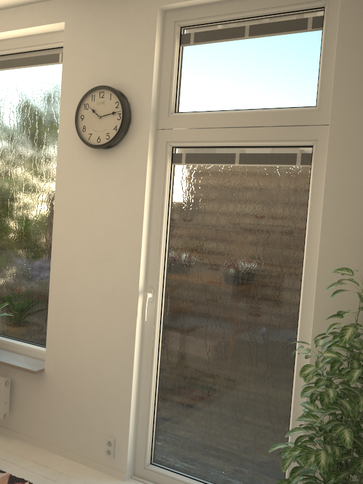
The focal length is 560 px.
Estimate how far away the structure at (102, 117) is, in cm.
332.1
